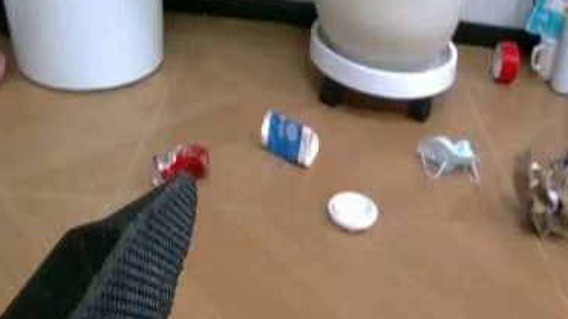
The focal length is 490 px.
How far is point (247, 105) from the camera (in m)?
1.24
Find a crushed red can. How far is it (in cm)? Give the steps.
Pixel: (192, 157)
Edge pixels: (154, 167), (208, 159)
Apparent size = sqrt((208 - 154)^2 + (167 - 159)^2) = 55 px
True size ≈ 10.4 cm
Depth = focal length * true size / apparent size = 490 * 10.4 / 55 = 92.7 cm
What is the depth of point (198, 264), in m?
0.82
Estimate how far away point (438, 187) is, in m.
1.08
